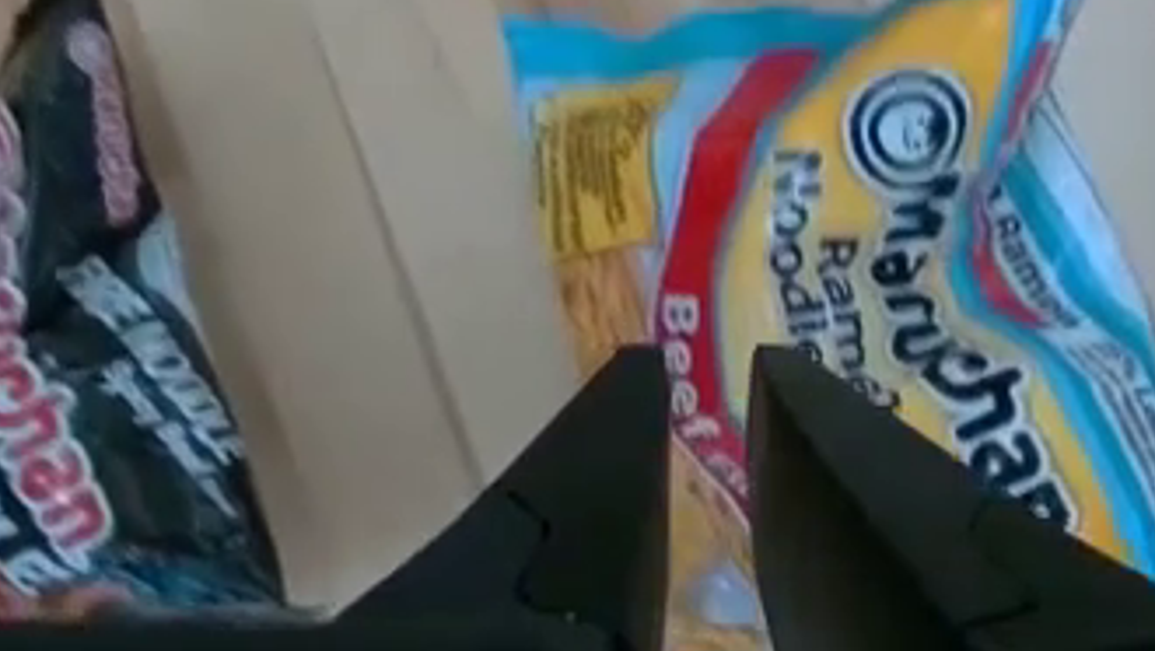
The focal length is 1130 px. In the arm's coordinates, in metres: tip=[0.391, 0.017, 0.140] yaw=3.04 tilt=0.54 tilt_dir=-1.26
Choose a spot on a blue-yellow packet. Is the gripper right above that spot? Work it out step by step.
Blue-yellow packet: pixel (904, 306)
Going straight down, the gripper lands at: (795, 373)
Error right in the picture ≈ 0.023 m
Error up in the picture ≈ 0.013 m
Picture right, in the arm's axes = (cos(yaw), sin(yaw)) = (cos(3.04), sin(3.04)) = (-0.995, 0.101)
Picture up, in the arm's axes = (-sin(yaw), cos(yaw)) = (-0.101, -0.995)
Move = error right × picture right + error up × picture up = 0.023 × (-0.995, 0.101) + 0.013 × (-0.101, -0.995) = (-0.024, -0.011) m
Goal = tip + move = (0.391, 0.017) + (-0.024, -0.011) = (0.367, 0.006) m
Distance to move = √((-0.024)² + (-0.011)²) = 0.026 m
Lined up (within 0.02 m)? 0.026 ≥ 0.02, so no
